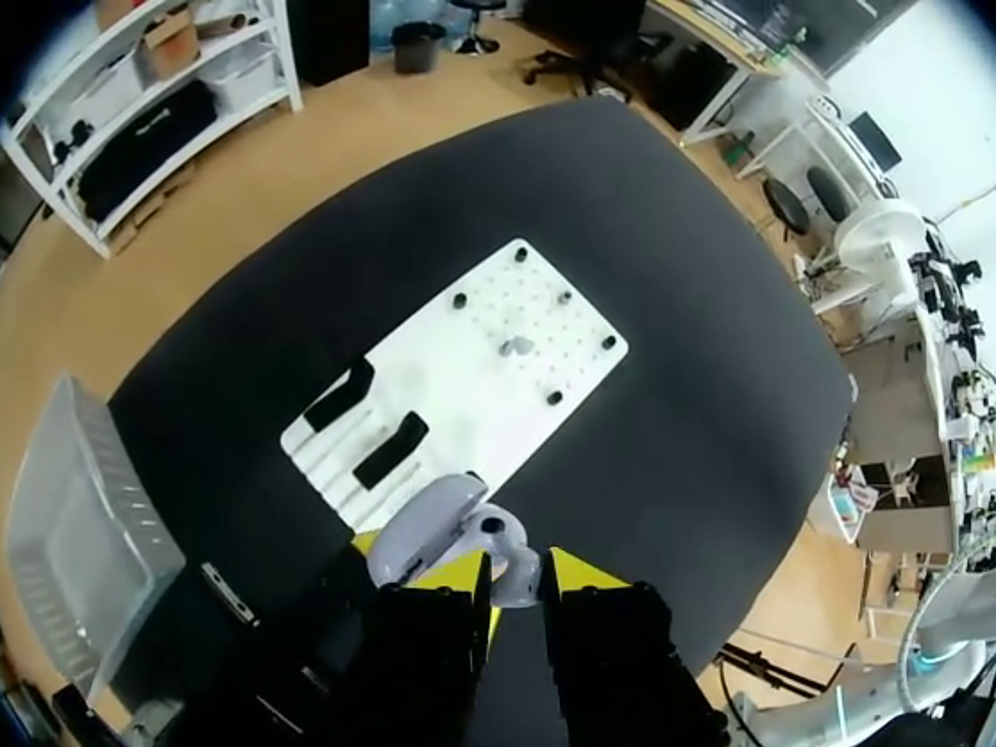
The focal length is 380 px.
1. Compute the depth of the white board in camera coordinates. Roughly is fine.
0.32 m
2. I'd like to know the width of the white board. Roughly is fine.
0.16 m
